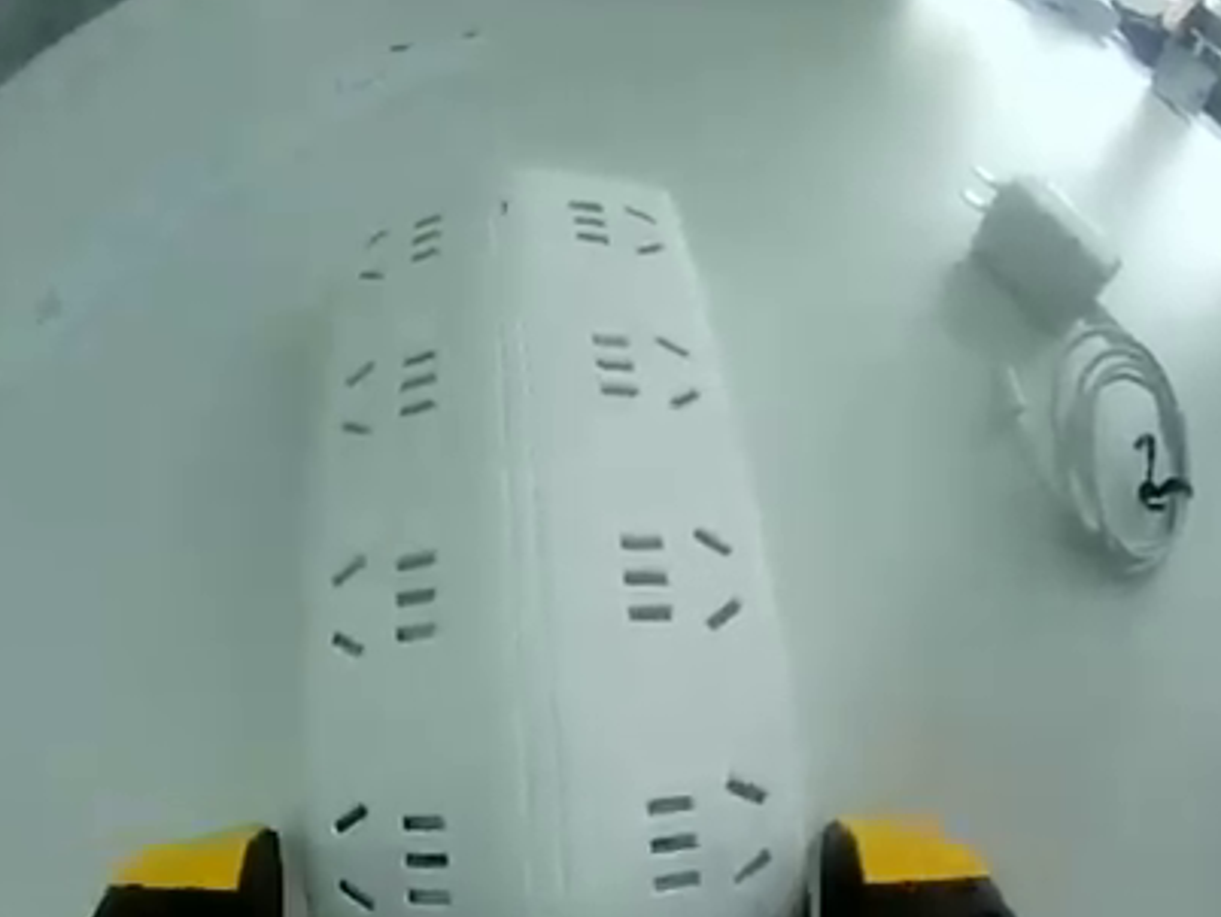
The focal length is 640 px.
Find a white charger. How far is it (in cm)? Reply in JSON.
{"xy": [1046, 241], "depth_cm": 14.2}
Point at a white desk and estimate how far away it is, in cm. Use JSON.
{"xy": [83, 414], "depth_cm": 16.7}
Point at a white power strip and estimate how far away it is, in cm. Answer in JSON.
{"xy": [539, 596], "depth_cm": 10.4}
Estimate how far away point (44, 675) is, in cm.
13.5
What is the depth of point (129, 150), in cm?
23.3
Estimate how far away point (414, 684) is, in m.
0.103
